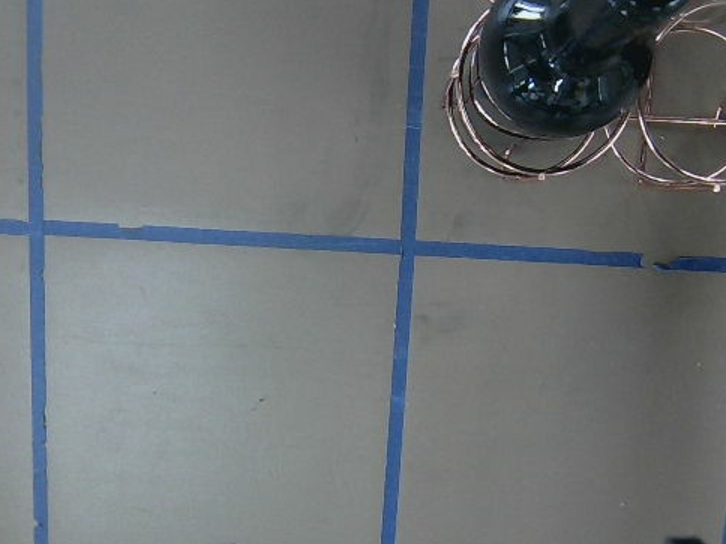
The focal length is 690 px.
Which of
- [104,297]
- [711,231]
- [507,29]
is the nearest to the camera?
[507,29]

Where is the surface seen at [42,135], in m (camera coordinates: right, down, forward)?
(-0.206, -0.088, 0.462)

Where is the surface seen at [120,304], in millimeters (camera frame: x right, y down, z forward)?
(-162, 22, 472)

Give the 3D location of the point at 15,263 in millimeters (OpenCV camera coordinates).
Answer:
(-230, -6, 473)

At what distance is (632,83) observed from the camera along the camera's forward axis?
0.276 meters

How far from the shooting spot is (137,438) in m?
0.483

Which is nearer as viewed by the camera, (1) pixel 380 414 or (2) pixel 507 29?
(2) pixel 507 29

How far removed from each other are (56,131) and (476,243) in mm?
281

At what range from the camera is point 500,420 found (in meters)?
0.465

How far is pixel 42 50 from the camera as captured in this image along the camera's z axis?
456 mm

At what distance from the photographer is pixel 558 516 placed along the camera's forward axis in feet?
1.544

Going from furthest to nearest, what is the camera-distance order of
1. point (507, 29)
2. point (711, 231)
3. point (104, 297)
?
point (104, 297) → point (711, 231) → point (507, 29)

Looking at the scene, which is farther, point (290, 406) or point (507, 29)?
point (290, 406)

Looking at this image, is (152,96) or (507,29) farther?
(152,96)

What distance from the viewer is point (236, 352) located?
0.471 m

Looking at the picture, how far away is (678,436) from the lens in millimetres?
459

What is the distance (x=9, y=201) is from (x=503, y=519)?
39.5 centimetres

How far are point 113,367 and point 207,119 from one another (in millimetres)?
179

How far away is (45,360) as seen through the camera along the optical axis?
1.576ft

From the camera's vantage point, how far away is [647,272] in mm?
447

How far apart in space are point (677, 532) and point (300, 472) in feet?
0.873

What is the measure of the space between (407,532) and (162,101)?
33.3 centimetres

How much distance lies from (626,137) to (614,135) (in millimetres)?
116
